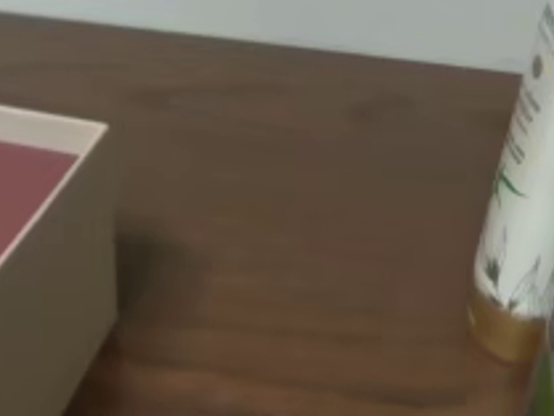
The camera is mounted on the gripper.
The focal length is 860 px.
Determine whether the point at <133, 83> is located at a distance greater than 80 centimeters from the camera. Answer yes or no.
No.
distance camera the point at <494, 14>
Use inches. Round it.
22 inches.
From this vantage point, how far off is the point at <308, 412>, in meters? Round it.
0.33 meters.
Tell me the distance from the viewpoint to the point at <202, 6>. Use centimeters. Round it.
60 centimeters.
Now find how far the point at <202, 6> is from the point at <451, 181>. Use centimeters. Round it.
23 centimeters.
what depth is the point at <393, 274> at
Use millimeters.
399 millimeters.
